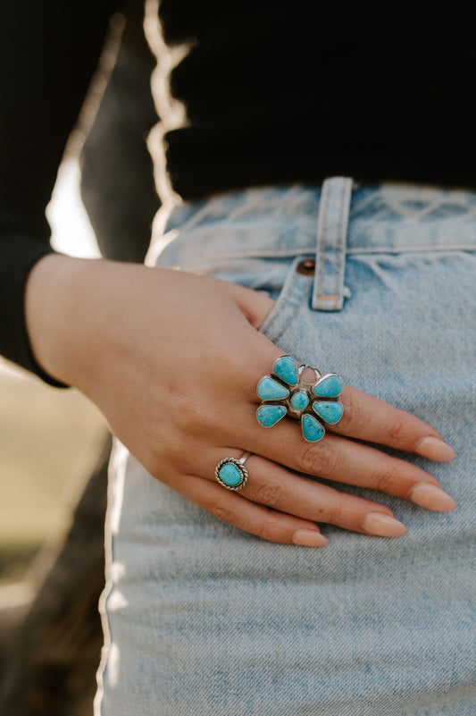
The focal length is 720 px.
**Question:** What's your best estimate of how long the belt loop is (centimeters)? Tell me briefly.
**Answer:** Roughly 5.5 cm at its longest.

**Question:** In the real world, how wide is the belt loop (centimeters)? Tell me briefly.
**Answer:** 1.2 cm or so.

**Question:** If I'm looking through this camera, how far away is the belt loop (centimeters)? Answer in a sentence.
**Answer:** Its depth is about 29.4 cm.

